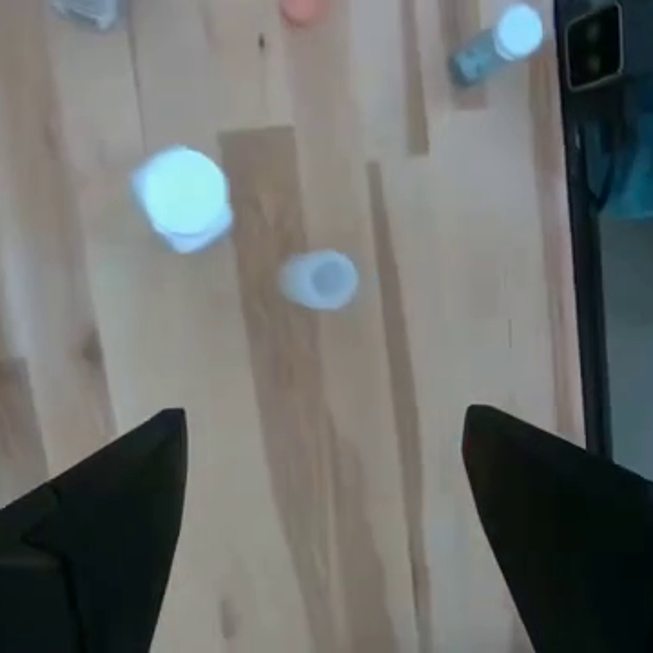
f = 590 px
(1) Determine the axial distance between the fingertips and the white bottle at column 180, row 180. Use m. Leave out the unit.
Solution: 0.181
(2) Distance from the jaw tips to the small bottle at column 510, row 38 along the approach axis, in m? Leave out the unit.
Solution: 0.257
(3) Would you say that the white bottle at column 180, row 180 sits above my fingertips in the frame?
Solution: yes
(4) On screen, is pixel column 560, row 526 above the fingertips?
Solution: no
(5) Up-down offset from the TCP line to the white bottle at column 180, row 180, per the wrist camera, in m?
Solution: 0.029 up
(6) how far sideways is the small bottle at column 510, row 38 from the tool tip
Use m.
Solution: 0.119 to the right
